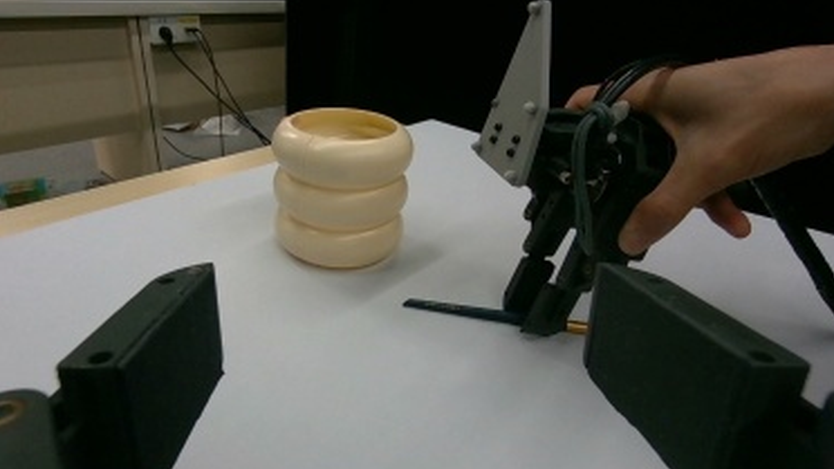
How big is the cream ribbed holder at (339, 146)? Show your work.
Physical span ≈ 12.9 cm
Edge pixels: (341, 108), (341, 268)
Span in pixels = 268 − 108 = 160 px
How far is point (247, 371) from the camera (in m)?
0.274
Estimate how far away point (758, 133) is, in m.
0.220
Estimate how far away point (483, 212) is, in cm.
47.6
